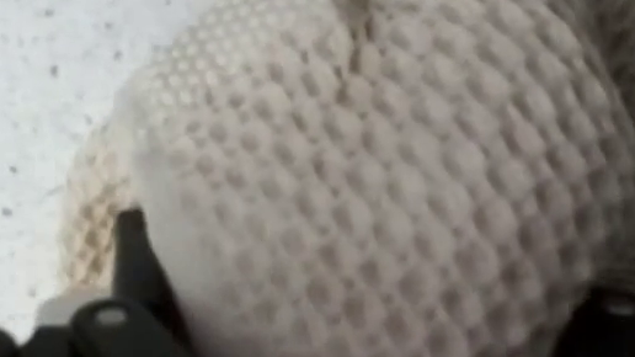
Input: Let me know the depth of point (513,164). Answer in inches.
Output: 5.0
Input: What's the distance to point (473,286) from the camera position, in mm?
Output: 124
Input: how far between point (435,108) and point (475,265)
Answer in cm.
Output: 2.2
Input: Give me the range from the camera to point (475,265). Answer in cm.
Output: 12.5
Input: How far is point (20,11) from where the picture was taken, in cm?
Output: 16.5
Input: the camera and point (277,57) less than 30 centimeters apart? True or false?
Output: true
